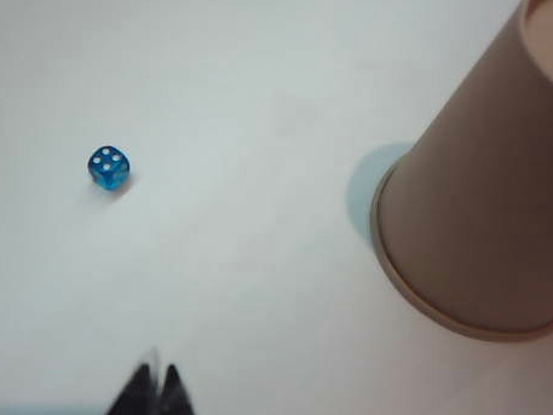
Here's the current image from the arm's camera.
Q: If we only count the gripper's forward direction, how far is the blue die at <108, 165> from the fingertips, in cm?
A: Around 11 cm to go.
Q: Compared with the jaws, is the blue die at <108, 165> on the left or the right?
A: The blue die at <108, 165>? left.
